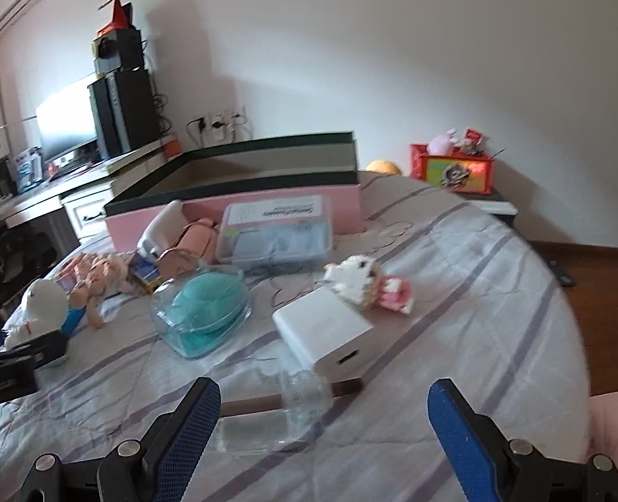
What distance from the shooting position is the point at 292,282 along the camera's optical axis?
0.23 meters

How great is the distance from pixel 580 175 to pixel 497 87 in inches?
26.72

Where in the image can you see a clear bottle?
[276,413]

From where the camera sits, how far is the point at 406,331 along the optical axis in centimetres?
17.6

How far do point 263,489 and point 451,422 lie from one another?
0.08m

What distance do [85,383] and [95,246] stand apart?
0.25m

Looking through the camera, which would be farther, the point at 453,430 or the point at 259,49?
the point at 259,49

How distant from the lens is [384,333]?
17.7cm

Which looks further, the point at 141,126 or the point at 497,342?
the point at 141,126

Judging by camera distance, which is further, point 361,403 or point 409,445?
point 361,403

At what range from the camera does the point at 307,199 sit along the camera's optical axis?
10.14 inches

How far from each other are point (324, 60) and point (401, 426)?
4.683ft

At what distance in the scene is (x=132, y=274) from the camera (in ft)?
0.85

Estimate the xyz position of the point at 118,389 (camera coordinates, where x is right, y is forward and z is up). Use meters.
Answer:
(-0.118, 0.157, -0.079)

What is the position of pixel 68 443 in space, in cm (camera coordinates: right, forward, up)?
(-14.1, 11.9, -10.1)

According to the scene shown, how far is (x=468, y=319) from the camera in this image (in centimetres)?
17.8

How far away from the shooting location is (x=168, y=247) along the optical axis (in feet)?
0.86

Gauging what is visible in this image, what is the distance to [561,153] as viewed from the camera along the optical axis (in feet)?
4.01
